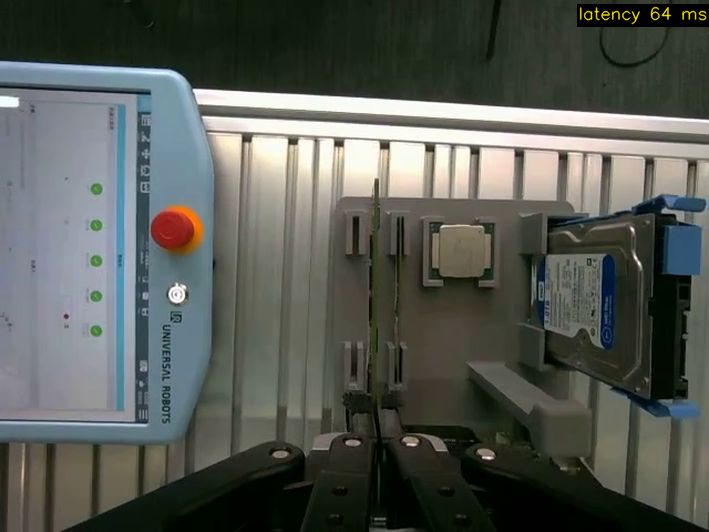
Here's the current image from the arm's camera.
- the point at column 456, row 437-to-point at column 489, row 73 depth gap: 0.903 m
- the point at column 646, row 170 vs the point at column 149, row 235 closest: the point at column 149, row 235
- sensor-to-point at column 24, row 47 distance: 1.184 m
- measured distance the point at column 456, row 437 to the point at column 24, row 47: 1.494 m
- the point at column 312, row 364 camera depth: 0.382 m
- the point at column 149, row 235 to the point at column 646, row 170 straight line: 0.435 m
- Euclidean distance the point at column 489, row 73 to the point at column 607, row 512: 1.357 m
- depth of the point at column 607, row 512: 0.077 m
